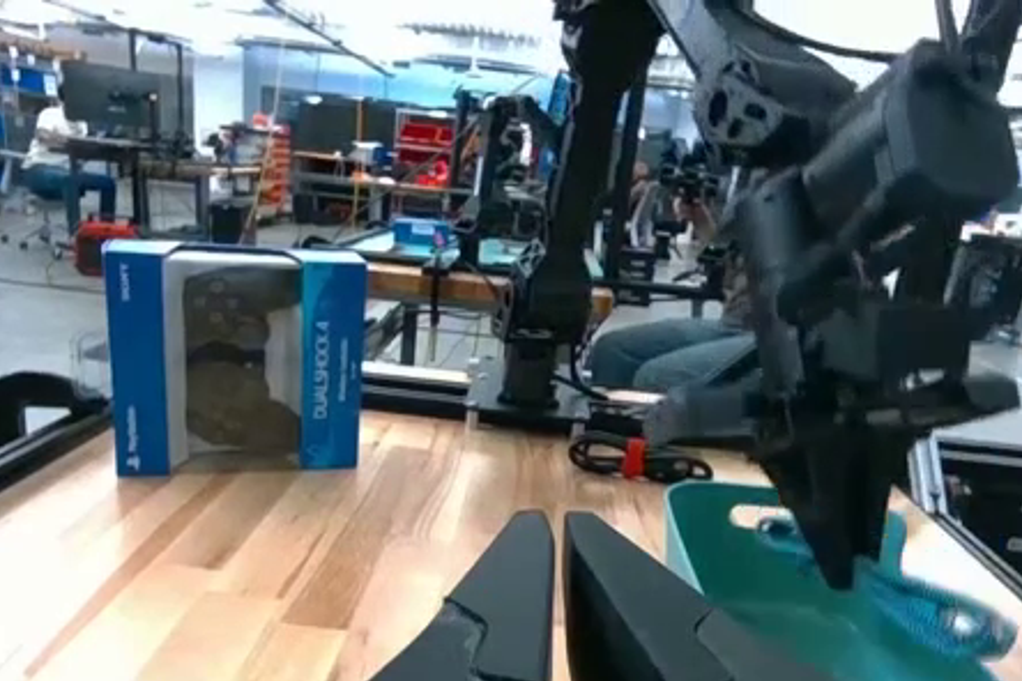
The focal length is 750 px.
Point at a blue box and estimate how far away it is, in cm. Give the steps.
Location: (233, 318)
Opposite edges: (111, 357), (362, 357)
Size in the image = 362 - 111 = 251 px
Actual size: about 17.5 cm
Depth = focal length * actual size / size in the image = 750 * 17.5 / 251 = 52.3 cm
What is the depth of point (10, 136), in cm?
477.5
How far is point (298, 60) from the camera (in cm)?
458.1
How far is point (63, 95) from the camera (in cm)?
443.7
